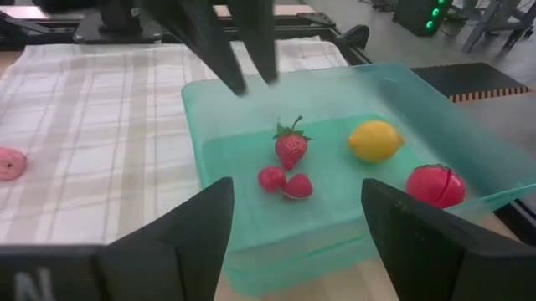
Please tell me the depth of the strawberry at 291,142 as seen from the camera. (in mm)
265 millimetres.
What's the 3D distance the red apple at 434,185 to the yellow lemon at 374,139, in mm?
67 millimetres.
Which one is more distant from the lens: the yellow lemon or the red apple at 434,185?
The yellow lemon.
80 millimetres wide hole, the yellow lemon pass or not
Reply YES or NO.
YES.
